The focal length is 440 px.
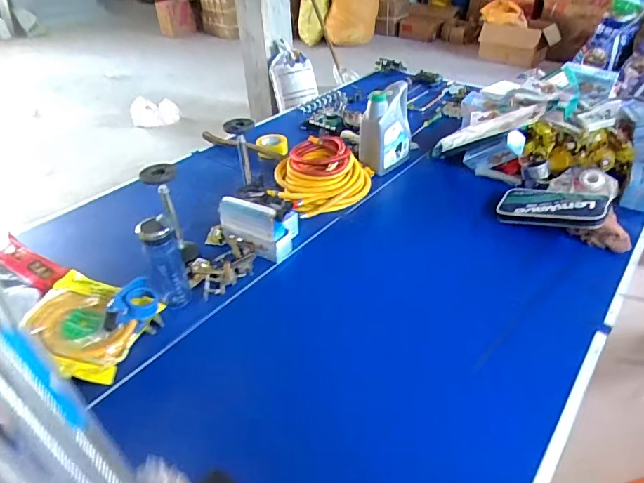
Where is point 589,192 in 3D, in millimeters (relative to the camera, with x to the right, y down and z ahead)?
(851, -155, 1385)

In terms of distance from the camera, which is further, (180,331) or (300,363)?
(300,363)

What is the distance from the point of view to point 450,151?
1747 mm

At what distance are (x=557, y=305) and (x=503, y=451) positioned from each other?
1.524ft

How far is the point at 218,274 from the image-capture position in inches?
45.89

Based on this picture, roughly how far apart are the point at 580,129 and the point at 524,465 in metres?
1.23

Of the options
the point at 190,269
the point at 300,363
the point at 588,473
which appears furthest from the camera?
the point at 588,473

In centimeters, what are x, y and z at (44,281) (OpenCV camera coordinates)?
(-72.4, 10.5, 113.5)

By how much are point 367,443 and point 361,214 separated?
0.72m

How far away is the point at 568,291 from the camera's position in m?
1.29

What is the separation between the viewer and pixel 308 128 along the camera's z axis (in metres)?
2.07

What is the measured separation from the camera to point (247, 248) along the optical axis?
1.26 m

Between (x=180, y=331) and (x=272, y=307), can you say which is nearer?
(x=180, y=331)

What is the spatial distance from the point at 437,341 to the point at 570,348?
37.6 cm

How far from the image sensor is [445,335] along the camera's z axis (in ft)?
4.63

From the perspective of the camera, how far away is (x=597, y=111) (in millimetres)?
1744

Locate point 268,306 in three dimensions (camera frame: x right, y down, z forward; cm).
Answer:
(-15.2, 18.5, 123.9)

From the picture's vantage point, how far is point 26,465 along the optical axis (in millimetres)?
338

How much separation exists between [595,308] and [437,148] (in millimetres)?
859

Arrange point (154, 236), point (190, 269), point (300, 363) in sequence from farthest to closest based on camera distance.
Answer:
point (300, 363) > point (190, 269) > point (154, 236)

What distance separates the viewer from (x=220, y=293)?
3.731 feet

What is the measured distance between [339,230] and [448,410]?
2.150ft
